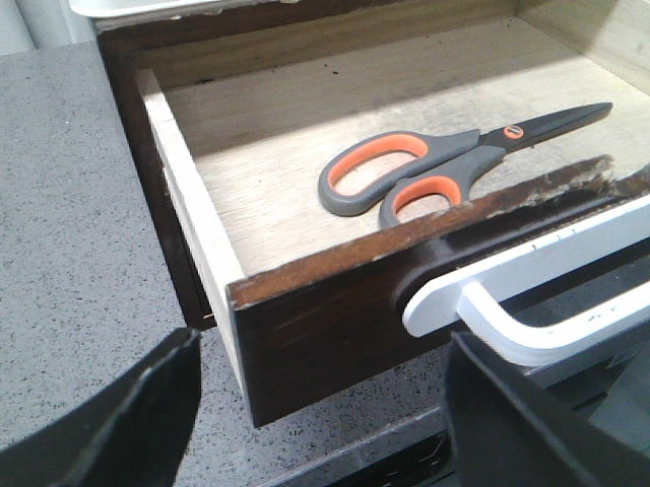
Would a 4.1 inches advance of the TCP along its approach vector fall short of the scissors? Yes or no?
yes

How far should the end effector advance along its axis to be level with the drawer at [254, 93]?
9.4 inches

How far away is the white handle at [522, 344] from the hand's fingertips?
2.9 inches

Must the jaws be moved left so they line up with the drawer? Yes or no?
yes

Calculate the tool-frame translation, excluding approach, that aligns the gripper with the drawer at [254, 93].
left by 1.7 inches; up by 1.4 inches

